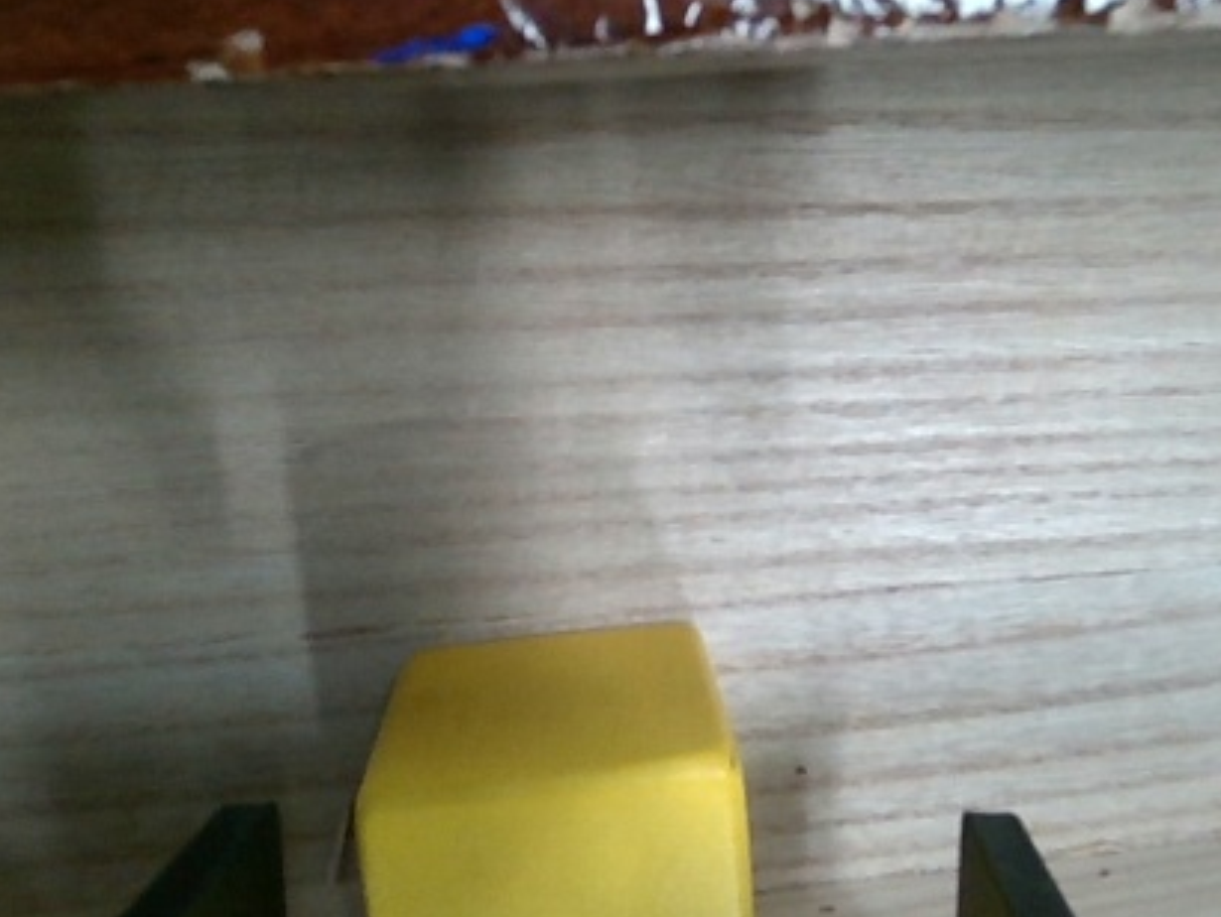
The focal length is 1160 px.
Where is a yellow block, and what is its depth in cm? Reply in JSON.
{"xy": [552, 805], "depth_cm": 14.5}
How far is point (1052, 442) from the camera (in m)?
0.194
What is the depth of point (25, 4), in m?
0.085
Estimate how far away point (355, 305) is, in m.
0.177
